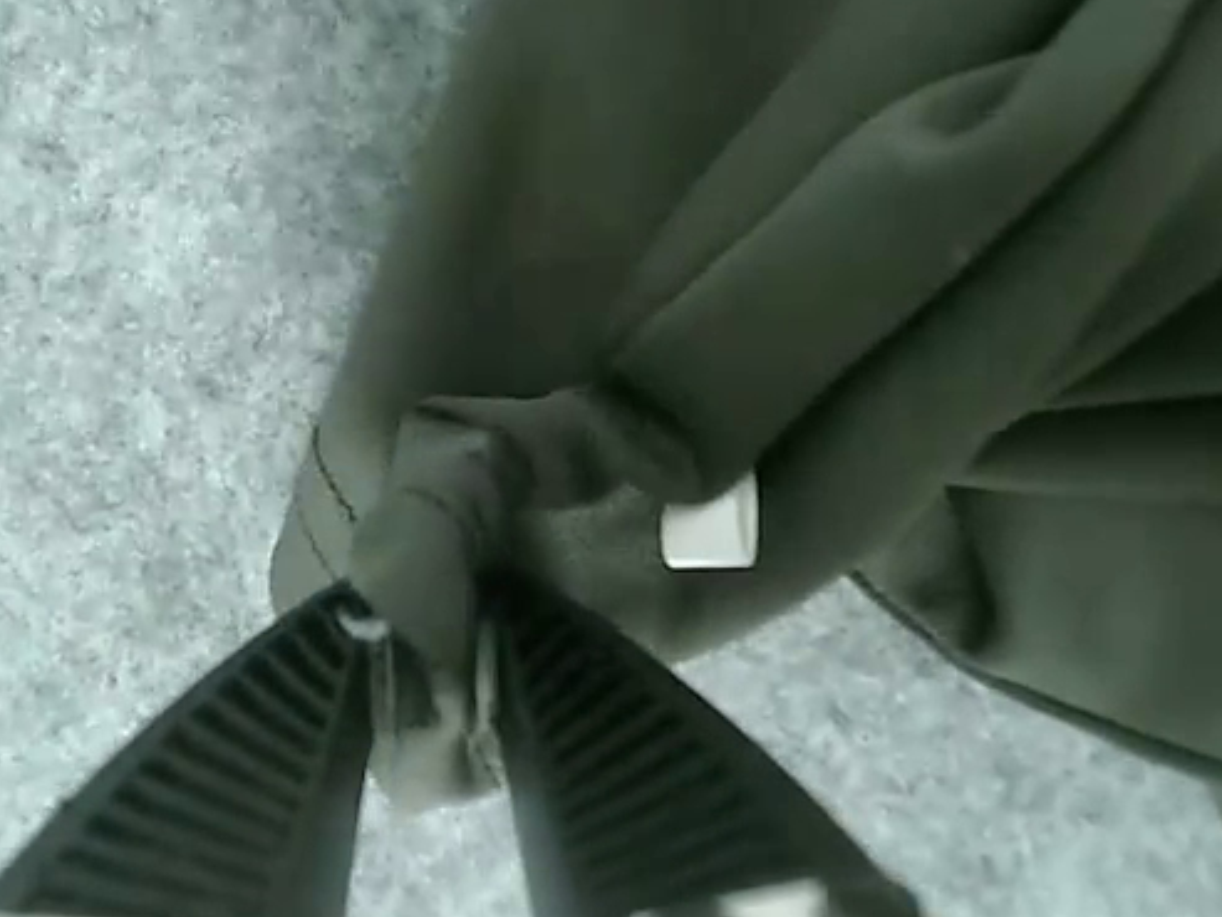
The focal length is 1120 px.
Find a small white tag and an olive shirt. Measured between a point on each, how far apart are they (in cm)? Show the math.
Small white tag: at (712, 529), depth ≈ 13.6 cm
Olive shirt: at (809, 244), depth ≈ 12.8 cm
Difference across the image ≈ 3.5 cm
Depth difference = 13.6 - 12.8 = 0.8 cm
Total distance = sqrt(difference across the image^2 + depth difference^2) = sqrt(3.5^2 + 0.8^2) = 3.6 cm
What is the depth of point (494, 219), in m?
0.14
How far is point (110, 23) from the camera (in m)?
0.15
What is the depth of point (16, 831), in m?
0.19
